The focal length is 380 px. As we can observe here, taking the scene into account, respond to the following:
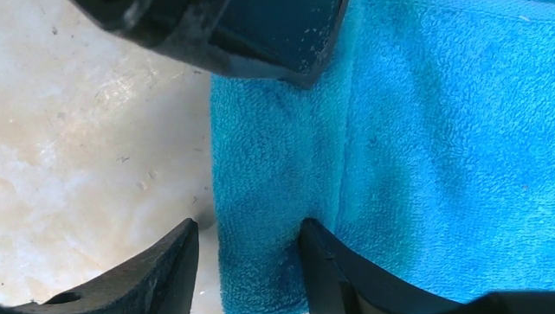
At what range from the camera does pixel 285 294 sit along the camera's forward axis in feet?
0.468

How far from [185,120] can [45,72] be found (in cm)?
5.0

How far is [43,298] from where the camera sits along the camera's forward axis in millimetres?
146

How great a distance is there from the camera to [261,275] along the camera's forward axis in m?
0.138

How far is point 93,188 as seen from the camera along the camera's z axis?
13.8cm

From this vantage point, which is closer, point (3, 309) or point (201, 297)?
point (3, 309)

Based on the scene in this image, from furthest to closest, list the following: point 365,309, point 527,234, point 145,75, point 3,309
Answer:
1. point 527,234
2. point 145,75
3. point 365,309
4. point 3,309

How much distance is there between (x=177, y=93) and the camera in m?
0.135

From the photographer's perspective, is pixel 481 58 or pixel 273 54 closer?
pixel 273 54

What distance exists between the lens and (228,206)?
0.432 ft

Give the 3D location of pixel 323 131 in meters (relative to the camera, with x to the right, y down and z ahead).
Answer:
(0.016, -0.009, 0.136)

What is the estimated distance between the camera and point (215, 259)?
0.155 meters

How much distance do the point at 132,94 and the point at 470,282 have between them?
15.0 centimetres

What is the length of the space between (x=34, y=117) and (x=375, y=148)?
0.123 m

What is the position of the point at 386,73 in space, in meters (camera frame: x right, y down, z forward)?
(0.039, -0.029, 0.136)

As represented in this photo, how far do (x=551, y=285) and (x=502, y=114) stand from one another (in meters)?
0.079

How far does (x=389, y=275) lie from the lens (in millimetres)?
89

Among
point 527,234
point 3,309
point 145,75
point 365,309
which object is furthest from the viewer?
point 527,234

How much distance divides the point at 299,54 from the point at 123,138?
0.262 ft

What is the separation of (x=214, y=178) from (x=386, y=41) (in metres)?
0.077

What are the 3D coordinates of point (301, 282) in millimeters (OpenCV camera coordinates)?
(9, 49, 145)

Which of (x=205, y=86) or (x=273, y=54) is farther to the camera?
(x=205, y=86)

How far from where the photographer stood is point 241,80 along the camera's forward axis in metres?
0.125
